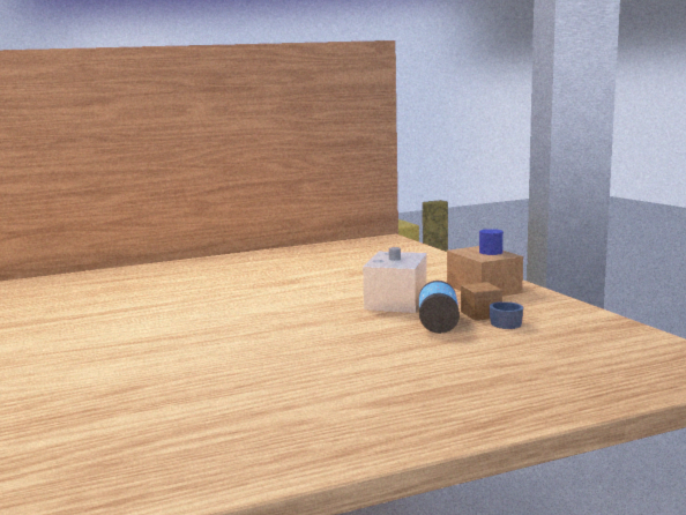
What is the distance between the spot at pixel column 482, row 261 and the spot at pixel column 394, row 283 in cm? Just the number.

15.8

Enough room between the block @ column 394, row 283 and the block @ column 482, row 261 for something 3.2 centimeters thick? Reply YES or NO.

YES

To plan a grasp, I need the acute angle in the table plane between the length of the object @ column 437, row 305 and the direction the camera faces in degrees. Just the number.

7

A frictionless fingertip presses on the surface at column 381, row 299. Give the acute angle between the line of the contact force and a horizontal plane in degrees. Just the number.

0

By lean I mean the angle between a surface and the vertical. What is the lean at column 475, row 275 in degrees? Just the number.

0

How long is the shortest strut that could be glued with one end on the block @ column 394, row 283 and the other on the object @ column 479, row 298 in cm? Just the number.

6.7

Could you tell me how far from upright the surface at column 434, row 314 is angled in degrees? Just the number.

0

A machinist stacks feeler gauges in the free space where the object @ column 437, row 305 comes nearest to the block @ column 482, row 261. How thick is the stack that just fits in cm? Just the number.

7.2

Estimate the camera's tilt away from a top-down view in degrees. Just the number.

76

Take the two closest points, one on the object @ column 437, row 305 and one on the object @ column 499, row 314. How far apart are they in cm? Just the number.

4.5

